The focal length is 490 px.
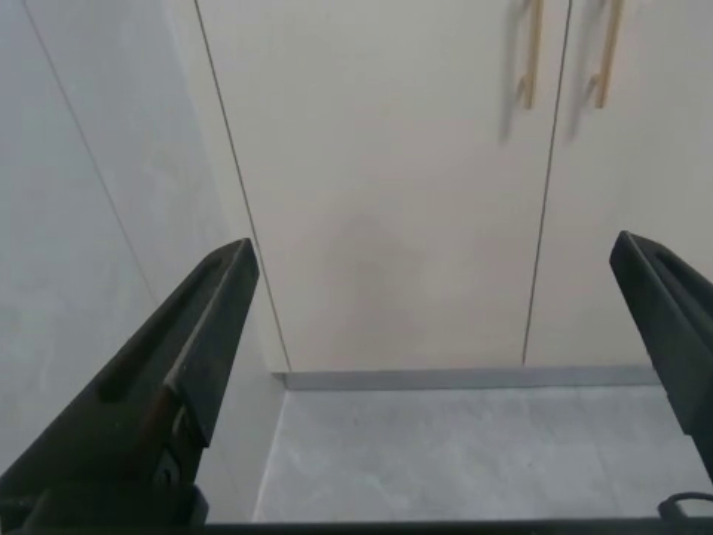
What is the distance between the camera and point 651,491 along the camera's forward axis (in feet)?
2.283

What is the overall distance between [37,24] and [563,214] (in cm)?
55.7

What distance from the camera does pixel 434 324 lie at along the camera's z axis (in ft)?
2.397

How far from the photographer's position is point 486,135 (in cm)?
55.6

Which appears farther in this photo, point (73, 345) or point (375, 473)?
point (375, 473)

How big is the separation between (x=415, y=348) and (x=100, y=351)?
45.9cm

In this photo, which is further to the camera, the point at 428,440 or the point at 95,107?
the point at 428,440

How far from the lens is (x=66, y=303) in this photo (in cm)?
38.9

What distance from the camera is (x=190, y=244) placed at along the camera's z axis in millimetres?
565

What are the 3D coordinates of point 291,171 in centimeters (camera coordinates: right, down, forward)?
(-7.7, -11.7, 60.3)

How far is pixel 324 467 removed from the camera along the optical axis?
30.90 inches

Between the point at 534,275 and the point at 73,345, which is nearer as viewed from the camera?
the point at 73,345

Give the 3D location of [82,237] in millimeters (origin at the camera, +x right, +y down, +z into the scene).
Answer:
(-217, -24, 407)

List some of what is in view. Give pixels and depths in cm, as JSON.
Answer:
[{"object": "double cabinet doors", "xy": [551, 177], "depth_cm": 58.0}]

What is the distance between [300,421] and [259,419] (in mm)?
99

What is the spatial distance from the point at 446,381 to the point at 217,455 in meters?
0.399

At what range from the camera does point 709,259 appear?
0.626 metres

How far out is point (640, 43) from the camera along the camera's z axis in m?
0.484
